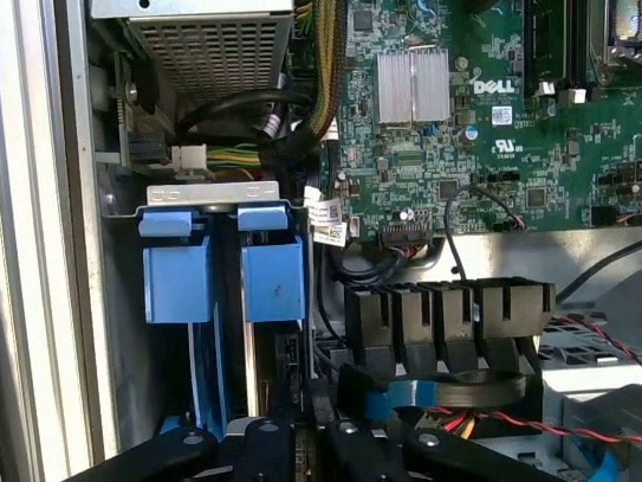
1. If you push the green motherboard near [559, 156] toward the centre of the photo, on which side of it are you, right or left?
right
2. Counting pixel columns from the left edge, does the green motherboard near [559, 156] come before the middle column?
no
